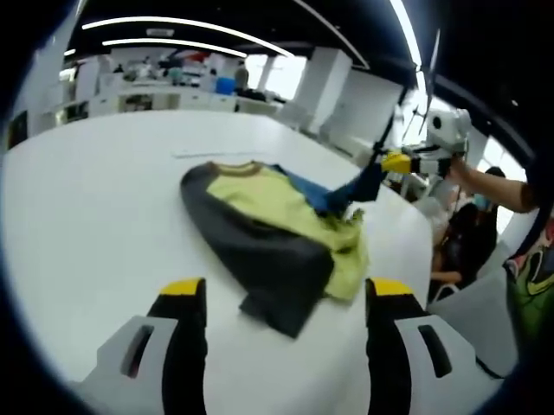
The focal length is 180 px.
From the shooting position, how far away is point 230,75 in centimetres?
449.2

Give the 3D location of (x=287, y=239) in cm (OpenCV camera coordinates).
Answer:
(0.5, 4.6, 22.8)

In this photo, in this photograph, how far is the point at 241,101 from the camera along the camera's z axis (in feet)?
7.672

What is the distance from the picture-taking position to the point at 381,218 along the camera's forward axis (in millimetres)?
440

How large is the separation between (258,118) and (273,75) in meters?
5.274

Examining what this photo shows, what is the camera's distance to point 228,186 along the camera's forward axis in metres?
0.325

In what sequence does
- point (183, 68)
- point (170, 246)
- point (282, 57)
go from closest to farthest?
point (170, 246)
point (183, 68)
point (282, 57)

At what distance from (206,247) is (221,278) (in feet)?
0.157

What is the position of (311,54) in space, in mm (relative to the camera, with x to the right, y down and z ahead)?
(775, -4282, 3934)

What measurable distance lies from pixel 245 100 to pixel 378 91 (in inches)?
140.98

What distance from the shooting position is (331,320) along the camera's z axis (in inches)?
7.04

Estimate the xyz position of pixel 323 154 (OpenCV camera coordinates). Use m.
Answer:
(0.172, -0.216, 0.778)

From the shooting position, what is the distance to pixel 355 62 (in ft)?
11.845

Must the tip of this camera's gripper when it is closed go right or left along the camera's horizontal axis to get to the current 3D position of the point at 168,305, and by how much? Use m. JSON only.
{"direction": "left", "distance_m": 0.055}

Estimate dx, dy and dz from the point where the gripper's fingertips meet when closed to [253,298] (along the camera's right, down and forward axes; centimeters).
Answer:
(-2.9, 4.7, 4.5)

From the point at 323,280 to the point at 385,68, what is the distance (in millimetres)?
5416

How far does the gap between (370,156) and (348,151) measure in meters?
2.485

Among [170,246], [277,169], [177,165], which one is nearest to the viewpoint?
[170,246]

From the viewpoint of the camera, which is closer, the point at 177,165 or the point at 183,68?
the point at 177,165

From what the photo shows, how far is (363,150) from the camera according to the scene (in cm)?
206.0

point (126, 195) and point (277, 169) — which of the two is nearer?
point (126, 195)

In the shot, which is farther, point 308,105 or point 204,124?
point 308,105

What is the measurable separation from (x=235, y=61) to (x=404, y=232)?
6.867 meters

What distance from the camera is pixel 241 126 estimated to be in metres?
0.751

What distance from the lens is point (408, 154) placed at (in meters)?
0.248

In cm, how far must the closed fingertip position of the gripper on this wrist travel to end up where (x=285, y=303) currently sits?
6.9

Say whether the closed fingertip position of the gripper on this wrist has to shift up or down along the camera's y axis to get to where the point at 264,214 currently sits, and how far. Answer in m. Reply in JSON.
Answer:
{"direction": "up", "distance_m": 0.033}
